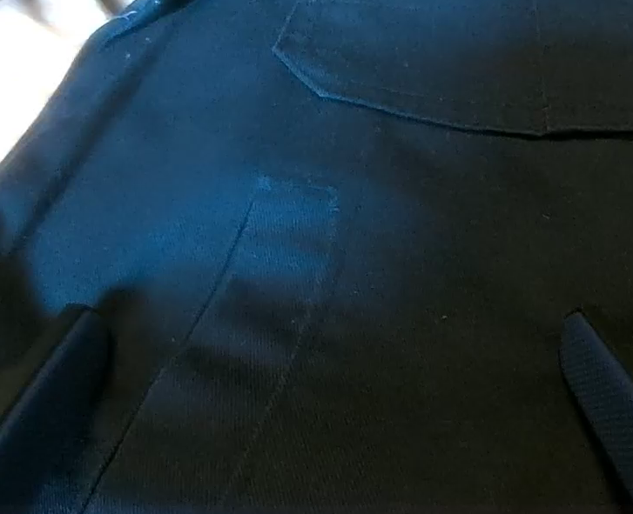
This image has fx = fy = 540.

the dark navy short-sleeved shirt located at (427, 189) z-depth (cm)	11.8
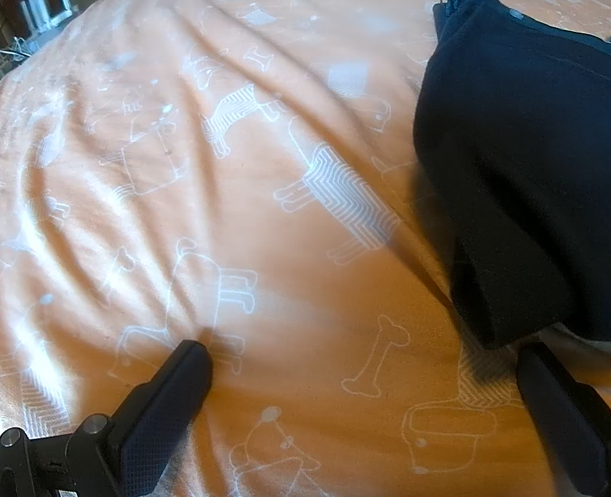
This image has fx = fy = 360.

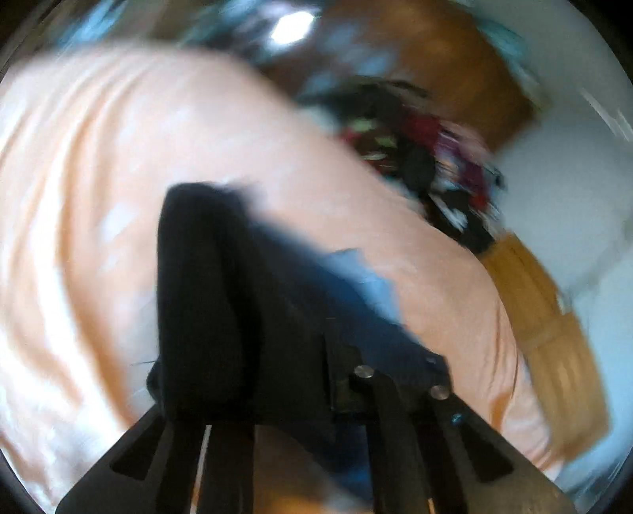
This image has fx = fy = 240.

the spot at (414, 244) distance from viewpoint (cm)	82.8
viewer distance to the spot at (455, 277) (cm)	92.3
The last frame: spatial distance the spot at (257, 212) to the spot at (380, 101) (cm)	125.7
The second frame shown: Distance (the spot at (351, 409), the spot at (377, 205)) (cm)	7.7
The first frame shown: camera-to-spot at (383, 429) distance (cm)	9.0
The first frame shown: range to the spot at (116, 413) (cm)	9.5
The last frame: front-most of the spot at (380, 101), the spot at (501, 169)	spot at (380, 101)
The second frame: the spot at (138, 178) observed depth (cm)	17.1
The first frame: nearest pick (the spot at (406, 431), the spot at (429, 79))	spot at (406, 431)
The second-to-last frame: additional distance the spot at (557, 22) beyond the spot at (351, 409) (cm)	17.7
